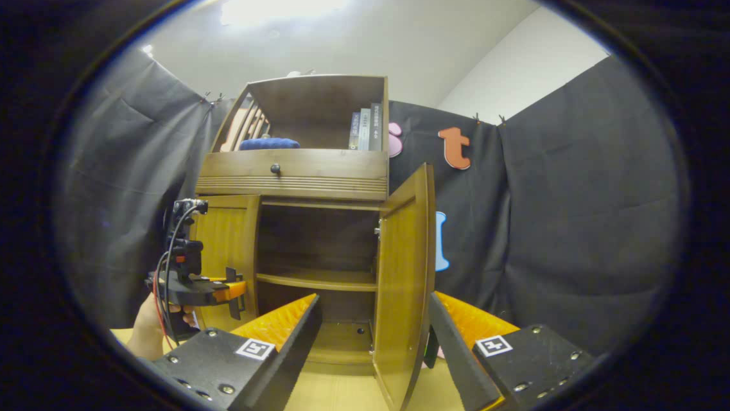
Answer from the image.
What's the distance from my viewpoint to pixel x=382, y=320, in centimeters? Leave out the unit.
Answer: 38.1
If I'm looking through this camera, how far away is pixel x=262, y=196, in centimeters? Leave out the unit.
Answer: 47.2
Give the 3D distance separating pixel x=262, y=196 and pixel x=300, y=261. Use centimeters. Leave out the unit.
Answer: 46.2
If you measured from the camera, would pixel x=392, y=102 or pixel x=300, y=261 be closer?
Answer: pixel x=300, y=261
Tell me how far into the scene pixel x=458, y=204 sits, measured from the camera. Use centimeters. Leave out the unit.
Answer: 94.9
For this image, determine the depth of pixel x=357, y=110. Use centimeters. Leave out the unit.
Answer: 89.1
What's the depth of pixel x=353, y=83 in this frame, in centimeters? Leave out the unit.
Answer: 72.1
